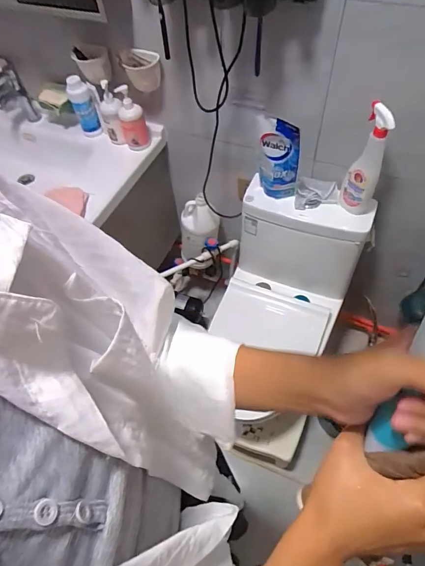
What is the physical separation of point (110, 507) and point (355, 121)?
1.038 m

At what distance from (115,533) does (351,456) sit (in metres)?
0.177

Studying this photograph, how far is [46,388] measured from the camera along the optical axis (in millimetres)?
201

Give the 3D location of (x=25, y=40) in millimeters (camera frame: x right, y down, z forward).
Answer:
(-524, -678, 1073)

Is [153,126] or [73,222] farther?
[153,126]

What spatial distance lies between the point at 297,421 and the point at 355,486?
1064 mm

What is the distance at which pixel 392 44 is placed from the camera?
79.0 centimetres

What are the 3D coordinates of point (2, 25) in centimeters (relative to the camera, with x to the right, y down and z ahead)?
(-57.5, -70.5, 105.1)

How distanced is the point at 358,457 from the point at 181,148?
1179 millimetres

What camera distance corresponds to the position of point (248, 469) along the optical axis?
1.349 m

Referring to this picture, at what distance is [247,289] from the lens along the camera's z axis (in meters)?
1.323

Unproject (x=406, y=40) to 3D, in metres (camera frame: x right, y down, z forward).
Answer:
(0.404, -0.503, 0.772)

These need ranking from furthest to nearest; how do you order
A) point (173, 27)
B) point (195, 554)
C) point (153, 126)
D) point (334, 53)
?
point (153, 126) > point (173, 27) > point (334, 53) > point (195, 554)

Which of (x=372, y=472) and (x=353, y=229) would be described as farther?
(x=353, y=229)

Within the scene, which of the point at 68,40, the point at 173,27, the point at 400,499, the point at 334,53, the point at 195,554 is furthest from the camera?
the point at 68,40

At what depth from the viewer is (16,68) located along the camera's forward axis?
1208 mm

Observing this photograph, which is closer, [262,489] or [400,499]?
[400,499]

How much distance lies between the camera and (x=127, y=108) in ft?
3.723

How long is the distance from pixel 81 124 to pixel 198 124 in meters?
0.394

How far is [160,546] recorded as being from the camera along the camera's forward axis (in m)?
0.248

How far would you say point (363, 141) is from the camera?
1.013 m

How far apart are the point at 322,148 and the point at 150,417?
1.005 meters

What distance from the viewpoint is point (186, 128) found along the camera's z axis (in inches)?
48.64
